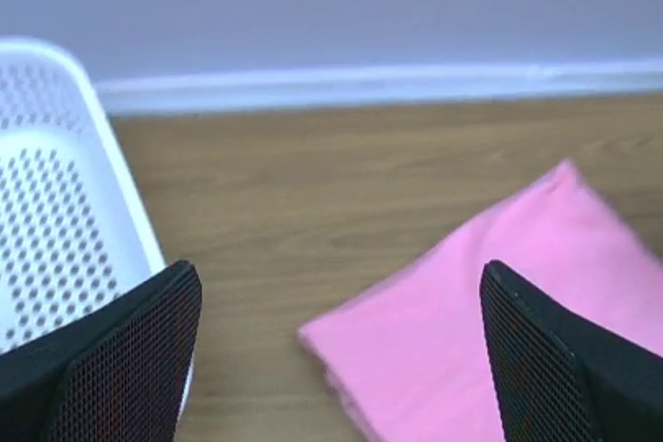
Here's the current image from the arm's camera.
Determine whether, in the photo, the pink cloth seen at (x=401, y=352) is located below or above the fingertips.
below

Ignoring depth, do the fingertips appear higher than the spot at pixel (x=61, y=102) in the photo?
no

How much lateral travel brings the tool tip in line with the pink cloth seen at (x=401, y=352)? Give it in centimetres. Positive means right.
+3.3

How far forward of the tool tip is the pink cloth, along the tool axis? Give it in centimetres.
12.4

